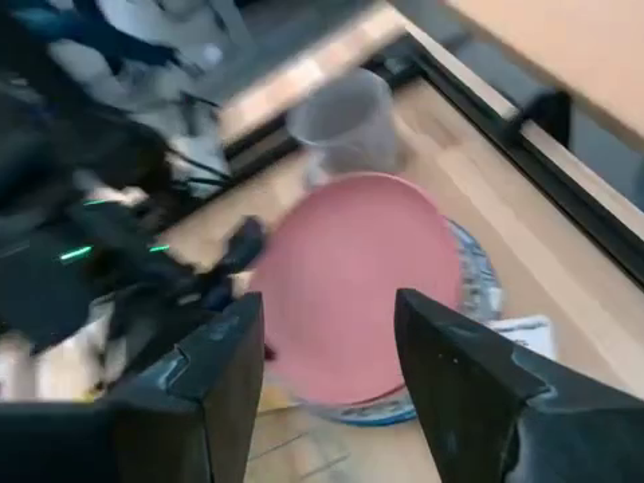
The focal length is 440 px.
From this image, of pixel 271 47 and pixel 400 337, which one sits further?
pixel 271 47

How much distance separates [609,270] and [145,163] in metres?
0.507

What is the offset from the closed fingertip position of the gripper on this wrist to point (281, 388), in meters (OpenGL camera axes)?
(-0.038, -0.110, -0.266)

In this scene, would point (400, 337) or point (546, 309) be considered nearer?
point (400, 337)

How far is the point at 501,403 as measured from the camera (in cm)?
6.4

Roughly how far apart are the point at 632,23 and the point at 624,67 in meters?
0.068

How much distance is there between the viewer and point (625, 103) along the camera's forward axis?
0.446 metres

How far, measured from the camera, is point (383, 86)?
0.450 m

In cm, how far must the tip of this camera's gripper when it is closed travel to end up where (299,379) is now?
27.8

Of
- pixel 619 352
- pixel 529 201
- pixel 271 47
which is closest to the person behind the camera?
pixel 619 352

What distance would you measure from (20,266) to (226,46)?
2.408 meters

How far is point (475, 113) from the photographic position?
0.491 metres

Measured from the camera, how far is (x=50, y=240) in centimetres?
24.6

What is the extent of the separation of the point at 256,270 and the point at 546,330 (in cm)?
25.1

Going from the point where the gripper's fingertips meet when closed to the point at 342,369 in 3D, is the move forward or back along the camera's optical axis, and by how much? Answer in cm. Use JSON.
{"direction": "forward", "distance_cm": 25.5}

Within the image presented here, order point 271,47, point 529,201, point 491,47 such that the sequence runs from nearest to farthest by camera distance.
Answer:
point 529,201
point 491,47
point 271,47

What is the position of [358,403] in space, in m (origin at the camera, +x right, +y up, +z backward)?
(0.027, -0.122, -0.331)

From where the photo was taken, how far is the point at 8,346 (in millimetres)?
614

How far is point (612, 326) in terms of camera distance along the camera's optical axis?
1.131 ft

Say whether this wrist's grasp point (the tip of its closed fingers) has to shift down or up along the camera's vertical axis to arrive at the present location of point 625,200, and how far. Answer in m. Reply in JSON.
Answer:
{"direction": "up", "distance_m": 0.053}

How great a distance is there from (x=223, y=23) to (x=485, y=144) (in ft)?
7.180

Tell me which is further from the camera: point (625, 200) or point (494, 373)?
point (625, 200)

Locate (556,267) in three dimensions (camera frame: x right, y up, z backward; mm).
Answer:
(197, -22, -384)

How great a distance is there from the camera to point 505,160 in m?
0.459

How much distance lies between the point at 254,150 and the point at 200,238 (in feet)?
0.475

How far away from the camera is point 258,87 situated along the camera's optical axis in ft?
2.312

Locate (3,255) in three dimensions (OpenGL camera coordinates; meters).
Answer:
(-0.182, -0.008, -0.231)
